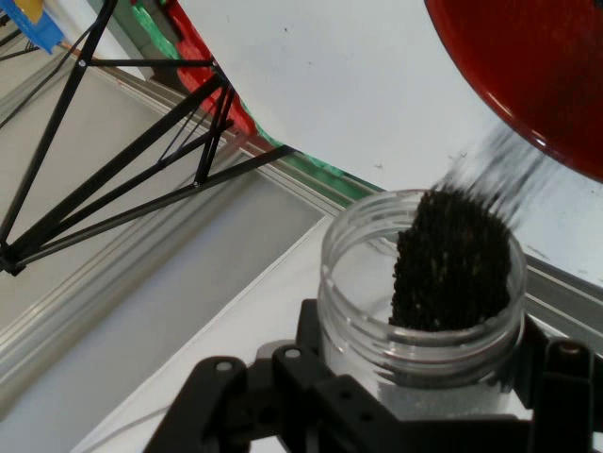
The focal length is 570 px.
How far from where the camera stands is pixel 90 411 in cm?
90.7

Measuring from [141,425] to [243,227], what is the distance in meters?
0.382

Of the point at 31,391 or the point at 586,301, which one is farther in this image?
the point at 31,391

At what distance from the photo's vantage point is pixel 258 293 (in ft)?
2.980

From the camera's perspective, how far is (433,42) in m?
0.364

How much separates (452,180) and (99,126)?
157.9 cm

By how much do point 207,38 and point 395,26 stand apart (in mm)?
387

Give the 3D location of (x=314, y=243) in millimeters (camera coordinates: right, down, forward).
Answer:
(22, 24, 925)

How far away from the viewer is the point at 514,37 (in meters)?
0.244

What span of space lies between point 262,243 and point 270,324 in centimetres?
19.2

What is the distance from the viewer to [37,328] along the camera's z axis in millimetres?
1062

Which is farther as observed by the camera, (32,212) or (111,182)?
(32,212)

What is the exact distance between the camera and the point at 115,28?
118.6cm

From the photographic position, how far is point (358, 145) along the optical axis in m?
0.575

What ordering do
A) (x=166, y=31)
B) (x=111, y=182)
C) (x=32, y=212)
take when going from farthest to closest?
(x=32, y=212) > (x=111, y=182) > (x=166, y=31)

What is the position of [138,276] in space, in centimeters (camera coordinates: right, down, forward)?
(-30.9, 9.3, 109.3)

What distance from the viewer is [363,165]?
0.604 m

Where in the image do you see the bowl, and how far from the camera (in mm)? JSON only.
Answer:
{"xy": [528, 75], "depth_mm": 245}

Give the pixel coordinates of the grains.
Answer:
(452, 260)
